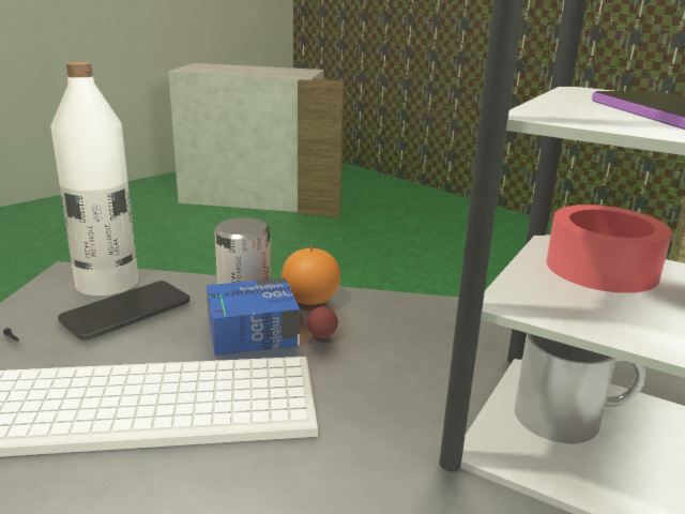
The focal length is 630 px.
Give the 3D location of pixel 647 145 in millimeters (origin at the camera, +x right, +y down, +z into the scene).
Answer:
(204, -75, 422)

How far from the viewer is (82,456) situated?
0.593 metres

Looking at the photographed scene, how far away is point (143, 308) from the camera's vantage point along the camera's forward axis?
0.842m

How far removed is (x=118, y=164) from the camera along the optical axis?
0.844 meters

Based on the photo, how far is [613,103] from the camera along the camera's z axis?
1.708ft

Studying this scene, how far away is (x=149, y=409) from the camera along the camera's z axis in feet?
2.077

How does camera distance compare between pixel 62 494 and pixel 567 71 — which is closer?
pixel 62 494

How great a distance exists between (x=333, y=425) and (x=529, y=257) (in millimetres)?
263

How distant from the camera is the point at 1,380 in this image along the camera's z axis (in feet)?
2.202

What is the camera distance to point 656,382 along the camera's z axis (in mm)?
735

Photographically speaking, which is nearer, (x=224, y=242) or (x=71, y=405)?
(x=71, y=405)

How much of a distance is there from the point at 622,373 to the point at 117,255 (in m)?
0.676

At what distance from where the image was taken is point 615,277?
56.2cm

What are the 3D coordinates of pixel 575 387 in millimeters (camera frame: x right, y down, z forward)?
(219, 123, 593)

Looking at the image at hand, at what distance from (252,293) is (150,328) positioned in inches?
5.59

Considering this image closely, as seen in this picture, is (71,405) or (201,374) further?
(201,374)

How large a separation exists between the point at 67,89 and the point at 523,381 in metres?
0.656
